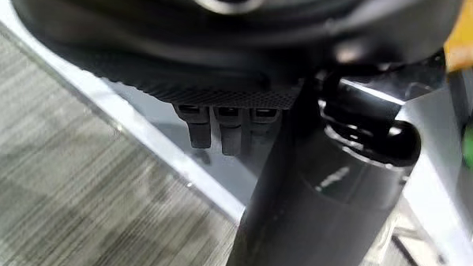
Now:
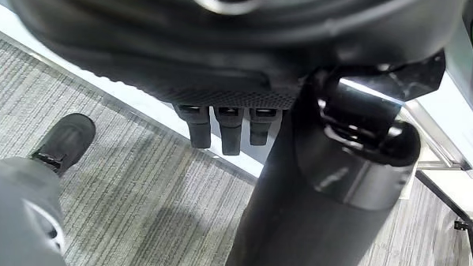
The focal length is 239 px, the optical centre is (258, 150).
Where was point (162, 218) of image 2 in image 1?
[123, 240]
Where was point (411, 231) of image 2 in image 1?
out of view
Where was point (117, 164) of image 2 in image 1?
[90, 174]
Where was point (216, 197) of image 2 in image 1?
[187, 228]
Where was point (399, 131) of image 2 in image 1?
on the gripper
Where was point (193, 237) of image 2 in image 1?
out of view
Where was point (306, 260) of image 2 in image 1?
on the gripper
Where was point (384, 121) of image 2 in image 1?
on the gripper
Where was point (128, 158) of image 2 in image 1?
[103, 170]
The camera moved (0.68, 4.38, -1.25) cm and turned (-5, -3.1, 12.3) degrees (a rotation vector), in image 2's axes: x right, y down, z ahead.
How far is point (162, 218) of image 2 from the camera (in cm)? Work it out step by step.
In image 1: (123, 240)
Lens distortion: small
With the camera's turn undone = (123, 240) rotated by (5, 3.1, -12.3) degrees = (162, 239)
Disparity in y = 239 - 218 = 21 px
Pixels from centre = 239 - 150 = 89 px
Depth = (focal length × move down - pixels from centre × move ahead) / disparity = (239 × 4.38 - 89 × (-1.25)) / 21 = (1046.82 - (-111.25)) / 21 = 1158.07 / 21 = 55.1 cm
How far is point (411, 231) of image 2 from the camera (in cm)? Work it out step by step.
In image 1: out of view, so can't triangulate
Depth by eye ≈ 98.8 cm
